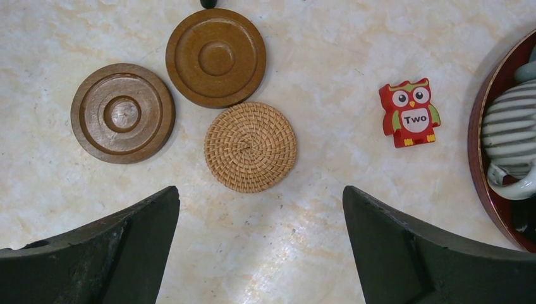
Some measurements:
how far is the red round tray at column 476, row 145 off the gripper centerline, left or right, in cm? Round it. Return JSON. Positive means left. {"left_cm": -22}
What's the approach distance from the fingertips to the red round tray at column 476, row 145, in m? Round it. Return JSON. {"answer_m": 0.11}
